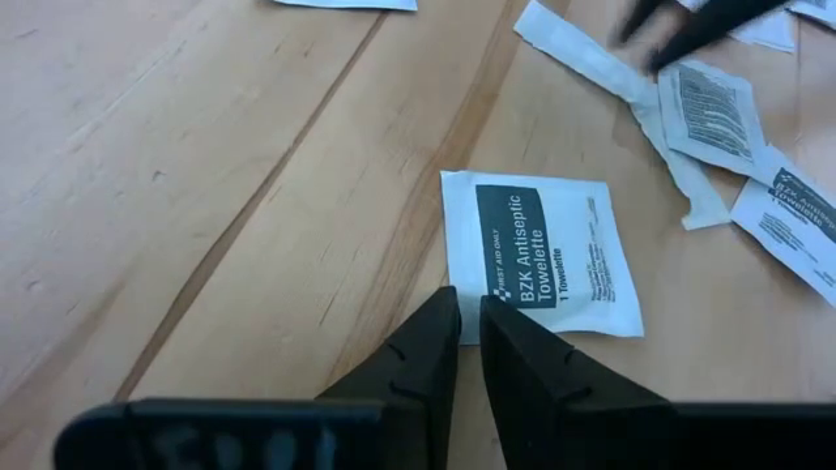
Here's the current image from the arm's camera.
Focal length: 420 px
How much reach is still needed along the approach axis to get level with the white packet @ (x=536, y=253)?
17 millimeters.
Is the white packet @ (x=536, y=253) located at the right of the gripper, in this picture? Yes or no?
Yes.
